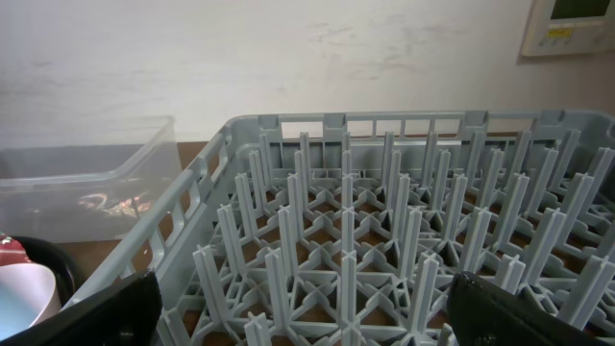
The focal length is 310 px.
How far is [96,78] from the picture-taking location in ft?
1.97

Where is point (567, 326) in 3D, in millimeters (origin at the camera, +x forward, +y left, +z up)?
(62, -52, -31)

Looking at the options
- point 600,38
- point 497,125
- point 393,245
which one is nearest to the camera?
point 393,245

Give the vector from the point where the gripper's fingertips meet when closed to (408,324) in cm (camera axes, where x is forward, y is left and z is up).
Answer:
(14.7, -8.1, -8.4)

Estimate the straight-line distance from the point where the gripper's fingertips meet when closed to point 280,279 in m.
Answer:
0.14

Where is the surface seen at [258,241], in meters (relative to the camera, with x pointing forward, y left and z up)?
(0.342, 0.051, -0.076)

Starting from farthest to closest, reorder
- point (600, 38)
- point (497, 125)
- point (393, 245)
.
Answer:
point (600, 38), point (497, 125), point (393, 245)

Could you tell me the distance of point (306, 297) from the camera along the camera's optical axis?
0.884ft

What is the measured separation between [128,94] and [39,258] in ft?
1.24

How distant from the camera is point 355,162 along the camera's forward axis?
43.0cm

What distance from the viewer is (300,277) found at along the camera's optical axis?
0.983ft

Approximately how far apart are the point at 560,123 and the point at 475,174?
124 millimetres

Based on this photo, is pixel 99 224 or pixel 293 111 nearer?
pixel 99 224

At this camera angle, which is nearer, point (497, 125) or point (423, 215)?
point (423, 215)

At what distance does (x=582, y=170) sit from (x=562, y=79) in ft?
0.94

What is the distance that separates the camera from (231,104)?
61.6 cm

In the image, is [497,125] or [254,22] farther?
[254,22]

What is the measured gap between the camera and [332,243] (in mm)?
326

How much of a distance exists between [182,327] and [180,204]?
108 millimetres

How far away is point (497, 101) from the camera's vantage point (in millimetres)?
592

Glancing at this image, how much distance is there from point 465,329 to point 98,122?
1.818 ft

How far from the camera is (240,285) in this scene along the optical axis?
0.29 meters

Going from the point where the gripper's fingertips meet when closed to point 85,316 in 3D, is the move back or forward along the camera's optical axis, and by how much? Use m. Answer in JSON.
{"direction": "back", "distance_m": 0.031}

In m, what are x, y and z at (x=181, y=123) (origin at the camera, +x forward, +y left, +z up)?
(0.638, 0.253, 0.100)

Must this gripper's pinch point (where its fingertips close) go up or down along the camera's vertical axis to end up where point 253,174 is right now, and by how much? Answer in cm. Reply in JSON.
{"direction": "up", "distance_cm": 3.2}

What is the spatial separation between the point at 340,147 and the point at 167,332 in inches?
11.13

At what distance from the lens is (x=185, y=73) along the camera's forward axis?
0.59m
